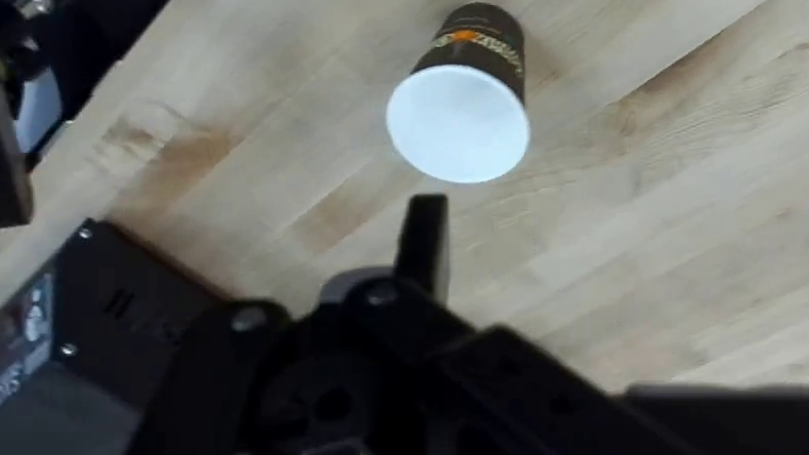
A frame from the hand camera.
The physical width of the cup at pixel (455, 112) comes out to 8.0 cm.
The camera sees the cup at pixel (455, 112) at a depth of 45.1 cm.
